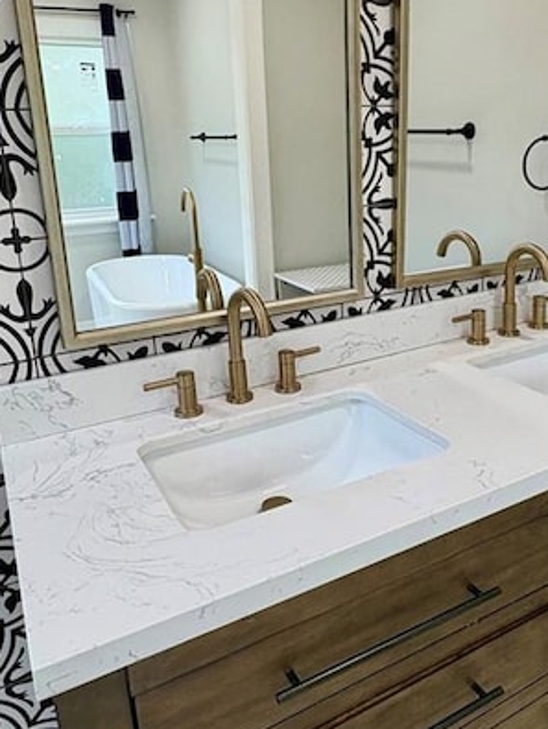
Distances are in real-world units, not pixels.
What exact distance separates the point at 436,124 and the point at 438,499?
36.5 inches

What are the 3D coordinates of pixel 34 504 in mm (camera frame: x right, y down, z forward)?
(-349, 201, 1035)

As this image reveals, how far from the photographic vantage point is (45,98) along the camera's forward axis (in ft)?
3.58

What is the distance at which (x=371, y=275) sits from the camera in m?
1.49

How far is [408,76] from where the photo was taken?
1381 mm

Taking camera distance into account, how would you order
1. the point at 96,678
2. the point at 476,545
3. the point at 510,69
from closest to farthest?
the point at 96,678
the point at 476,545
the point at 510,69

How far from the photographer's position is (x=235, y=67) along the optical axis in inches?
49.5

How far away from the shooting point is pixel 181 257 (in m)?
1.28

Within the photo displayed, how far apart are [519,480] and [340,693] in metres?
0.39

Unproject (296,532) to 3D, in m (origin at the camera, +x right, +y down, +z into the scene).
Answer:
(0.03, 0.22, 0.90)

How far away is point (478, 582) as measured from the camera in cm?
102

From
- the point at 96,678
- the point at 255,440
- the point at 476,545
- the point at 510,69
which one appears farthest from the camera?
the point at 510,69

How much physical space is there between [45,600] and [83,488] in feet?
0.88

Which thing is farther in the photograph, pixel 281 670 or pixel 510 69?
pixel 510 69

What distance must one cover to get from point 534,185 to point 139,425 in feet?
3.83

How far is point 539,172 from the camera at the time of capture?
1.65m

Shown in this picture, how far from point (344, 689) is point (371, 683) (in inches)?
1.9

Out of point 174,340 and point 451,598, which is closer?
point 451,598

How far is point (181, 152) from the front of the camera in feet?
4.07

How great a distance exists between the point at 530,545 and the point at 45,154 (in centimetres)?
103

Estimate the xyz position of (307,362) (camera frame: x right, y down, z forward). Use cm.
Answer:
(8, -1, 145)

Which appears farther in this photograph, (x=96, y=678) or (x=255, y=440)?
(x=255, y=440)

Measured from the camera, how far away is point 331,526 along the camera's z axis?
899 mm
